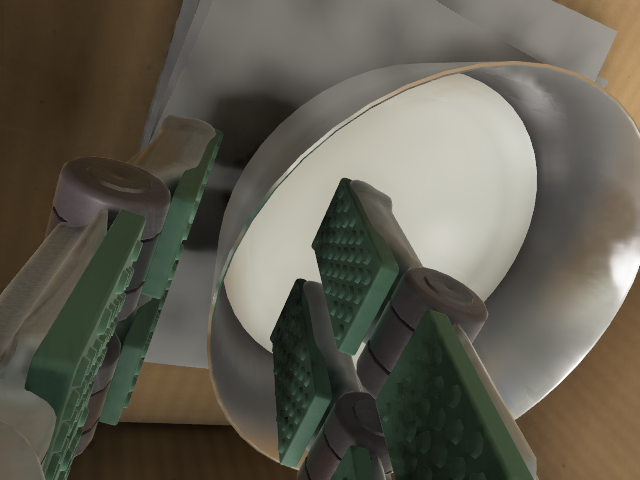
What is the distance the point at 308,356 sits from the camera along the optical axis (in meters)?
0.120

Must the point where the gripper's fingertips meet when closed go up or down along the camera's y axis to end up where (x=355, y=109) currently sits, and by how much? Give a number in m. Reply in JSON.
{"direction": "up", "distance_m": 0.036}

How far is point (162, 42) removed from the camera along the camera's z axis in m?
0.160

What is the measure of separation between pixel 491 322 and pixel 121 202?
6.73 inches

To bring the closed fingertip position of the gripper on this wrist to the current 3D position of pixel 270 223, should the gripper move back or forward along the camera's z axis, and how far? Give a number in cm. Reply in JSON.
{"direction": "forward", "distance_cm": 4.7}

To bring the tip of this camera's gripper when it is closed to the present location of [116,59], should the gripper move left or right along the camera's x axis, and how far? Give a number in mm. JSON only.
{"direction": "left", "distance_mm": 41}

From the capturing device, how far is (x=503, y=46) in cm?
18.2

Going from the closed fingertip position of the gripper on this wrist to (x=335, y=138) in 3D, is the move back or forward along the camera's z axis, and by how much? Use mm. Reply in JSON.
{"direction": "forward", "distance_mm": 39}

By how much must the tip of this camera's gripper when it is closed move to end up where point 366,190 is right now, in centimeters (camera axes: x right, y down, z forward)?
(2.7, -2.0, 0.3)

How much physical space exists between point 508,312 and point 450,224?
1.71 inches

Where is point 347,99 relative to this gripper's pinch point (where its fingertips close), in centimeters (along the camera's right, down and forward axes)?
(2.3, -4.1, 0.3)

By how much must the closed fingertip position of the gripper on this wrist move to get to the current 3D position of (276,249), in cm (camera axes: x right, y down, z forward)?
(0.3, -0.5, 5.2)

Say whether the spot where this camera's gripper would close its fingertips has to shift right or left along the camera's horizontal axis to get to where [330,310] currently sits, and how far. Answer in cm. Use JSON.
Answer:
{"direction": "right", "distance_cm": 1.9}

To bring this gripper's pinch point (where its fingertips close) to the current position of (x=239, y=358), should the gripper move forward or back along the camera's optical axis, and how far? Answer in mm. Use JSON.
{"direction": "forward", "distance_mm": 44}

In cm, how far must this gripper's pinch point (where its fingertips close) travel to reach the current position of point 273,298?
6.3

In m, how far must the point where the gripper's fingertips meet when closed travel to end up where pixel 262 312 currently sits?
0.064

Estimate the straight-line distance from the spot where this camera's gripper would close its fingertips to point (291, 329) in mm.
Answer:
20

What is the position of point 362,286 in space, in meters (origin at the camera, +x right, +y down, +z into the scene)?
(0.008, 0.009, 0.103)

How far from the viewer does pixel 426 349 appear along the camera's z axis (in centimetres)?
8.5
